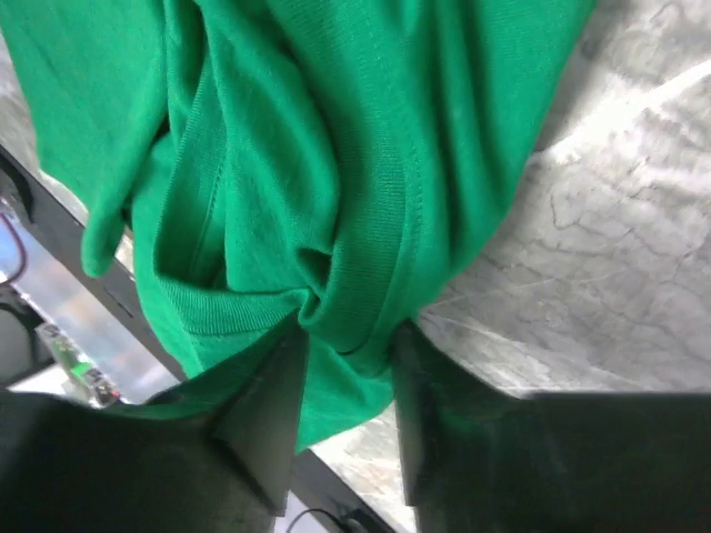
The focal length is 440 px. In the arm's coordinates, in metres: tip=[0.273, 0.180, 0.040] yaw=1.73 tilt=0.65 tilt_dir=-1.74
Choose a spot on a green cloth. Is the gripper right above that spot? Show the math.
Green cloth: pixel (314, 158)
Spot straight below the gripper: (395, 273)
Error right in the image ~ -0.006 m
Error up in the image ~ 0.059 m
Image right, in the arm's axes = (cos(yaw), sin(yaw)) = (cos(1.73), sin(1.73)) = (-0.159, 0.987)
Image up, in the arm's axes = (-sin(yaw), cos(yaw)) = (-0.987, -0.159)
Move = error right * image right + error up * image up = -0.006 * (-0.159, 0.987) + 0.059 * (-0.987, -0.159) = (-0.057, -0.015) m
Goal = tip + move = (0.273, 0.180) + (-0.057, -0.015) = (0.216, 0.165) m
Length of the move = sqrt((-0.057)**2 + (-0.015)**2) = 0.059 m
Lined up (within 0.02 m)? 0.059 >= 0.02, so no
